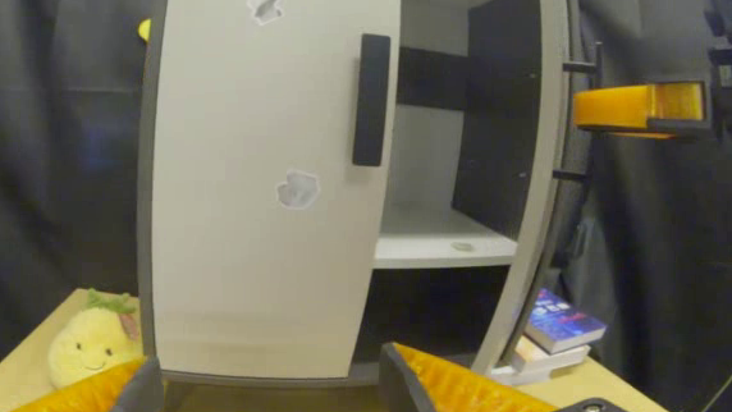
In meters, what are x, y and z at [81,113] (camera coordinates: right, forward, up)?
(-0.632, 0.732, 0.227)

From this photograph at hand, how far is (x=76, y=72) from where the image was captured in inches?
27.60

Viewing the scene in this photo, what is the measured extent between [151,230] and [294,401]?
0.448 metres

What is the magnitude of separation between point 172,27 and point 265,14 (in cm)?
10.4

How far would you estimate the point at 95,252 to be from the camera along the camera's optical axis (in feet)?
2.762

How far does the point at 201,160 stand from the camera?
417 millimetres

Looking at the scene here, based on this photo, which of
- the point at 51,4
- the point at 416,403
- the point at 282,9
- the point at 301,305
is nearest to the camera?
the point at 416,403

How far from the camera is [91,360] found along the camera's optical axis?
46.5 cm

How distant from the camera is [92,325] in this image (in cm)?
50.0

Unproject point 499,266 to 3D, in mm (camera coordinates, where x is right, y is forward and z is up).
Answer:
(231, 667, -119)

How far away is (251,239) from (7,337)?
3.116 ft

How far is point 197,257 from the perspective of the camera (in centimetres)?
45.3

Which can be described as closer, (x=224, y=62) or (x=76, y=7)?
(x=224, y=62)

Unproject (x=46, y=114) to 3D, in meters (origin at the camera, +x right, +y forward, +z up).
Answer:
(-0.722, 0.703, 0.224)

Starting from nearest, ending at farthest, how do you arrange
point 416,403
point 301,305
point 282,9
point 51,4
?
point 416,403
point 282,9
point 301,305
point 51,4

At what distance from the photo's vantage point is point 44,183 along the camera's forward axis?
0.736 m

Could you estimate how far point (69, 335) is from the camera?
47.2 cm

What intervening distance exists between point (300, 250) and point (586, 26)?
0.851m

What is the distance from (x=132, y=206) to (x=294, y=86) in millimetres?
642

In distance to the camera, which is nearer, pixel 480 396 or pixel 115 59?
pixel 480 396

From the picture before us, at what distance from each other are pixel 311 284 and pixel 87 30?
2.646 feet

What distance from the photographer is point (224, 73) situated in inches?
15.51

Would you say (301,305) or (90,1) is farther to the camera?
(90,1)
